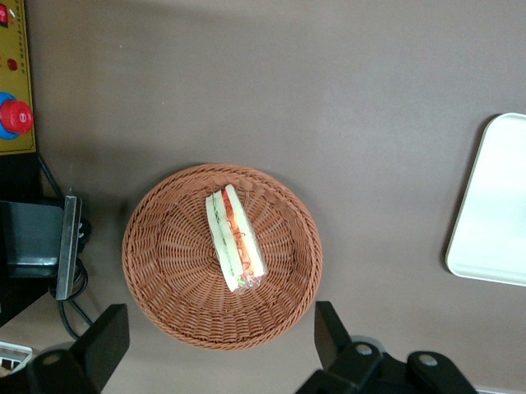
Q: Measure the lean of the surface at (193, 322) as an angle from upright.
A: About 36°
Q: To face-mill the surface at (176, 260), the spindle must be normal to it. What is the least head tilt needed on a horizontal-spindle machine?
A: About 85°
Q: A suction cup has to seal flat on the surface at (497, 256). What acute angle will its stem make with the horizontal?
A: About 90°
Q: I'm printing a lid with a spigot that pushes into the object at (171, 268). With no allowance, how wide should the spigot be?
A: About 27.2 cm
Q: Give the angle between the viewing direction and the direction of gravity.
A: About 10°
